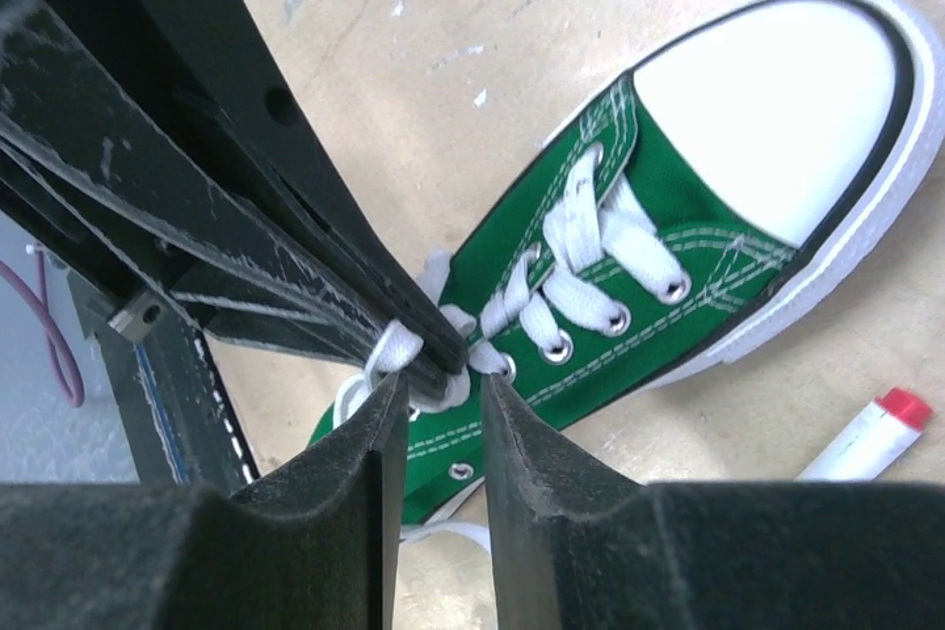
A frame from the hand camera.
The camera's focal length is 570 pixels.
**If the picture were mirrored top-to-bottom, would the red cap seen at x=903, y=406 then sit nearer the top edge than the shoe?**
yes

**Suppose the shoe were carried across to the other side of the gripper. Would the gripper then be to the left of it, as the camera sees it?**
no

**From the camera's view, to which side is the shoe displaced from the gripper, left or right?**
right

**Looking from the bottom of the picture upward, is the shoe seen later than the red cap seen at x=903, y=406?**
yes

**If you stood in front of the camera, facing it, which way, left or right, would you turn your head to look straight at the red cap seen at x=903, y=406?**
left

